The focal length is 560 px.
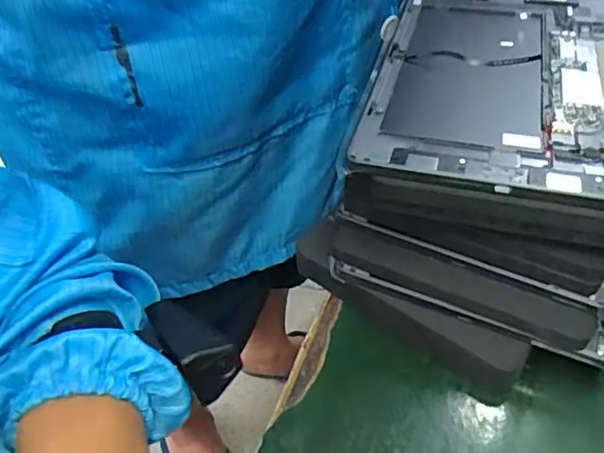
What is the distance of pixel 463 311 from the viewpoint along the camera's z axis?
12.70 inches

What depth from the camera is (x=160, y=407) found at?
11.53 inches

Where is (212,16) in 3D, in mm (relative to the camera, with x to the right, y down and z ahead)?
(-52, -124, 331)

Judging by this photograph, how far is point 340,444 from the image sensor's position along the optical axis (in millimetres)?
306

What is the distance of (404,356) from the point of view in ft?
1.13

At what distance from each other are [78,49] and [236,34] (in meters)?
0.09

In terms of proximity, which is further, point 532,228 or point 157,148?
point 157,148

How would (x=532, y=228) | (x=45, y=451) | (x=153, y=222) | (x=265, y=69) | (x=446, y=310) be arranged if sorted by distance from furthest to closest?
(x=153, y=222), (x=265, y=69), (x=446, y=310), (x=532, y=228), (x=45, y=451)

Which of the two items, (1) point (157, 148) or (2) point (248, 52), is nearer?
(2) point (248, 52)

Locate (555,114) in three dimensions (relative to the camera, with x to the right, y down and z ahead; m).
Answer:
(0.149, -0.066, 0.324)

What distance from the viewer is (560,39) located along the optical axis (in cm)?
38.6

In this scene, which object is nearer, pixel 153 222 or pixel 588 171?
pixel 588 171

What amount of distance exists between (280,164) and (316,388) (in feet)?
0.63

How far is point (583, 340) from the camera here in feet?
0.97

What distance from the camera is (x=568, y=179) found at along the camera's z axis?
0.29 meters

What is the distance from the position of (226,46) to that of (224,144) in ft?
0.24

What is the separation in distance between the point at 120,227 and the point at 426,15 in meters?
0.29

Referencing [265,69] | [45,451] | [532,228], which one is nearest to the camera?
[45,451]

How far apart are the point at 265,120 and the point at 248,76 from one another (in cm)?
4.3

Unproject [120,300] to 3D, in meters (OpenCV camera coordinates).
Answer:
(-0.102, 0.041, 0.321)

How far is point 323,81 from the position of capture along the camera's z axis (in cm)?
40.8

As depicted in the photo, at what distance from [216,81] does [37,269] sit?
0.15 metres

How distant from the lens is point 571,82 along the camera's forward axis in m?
0.35
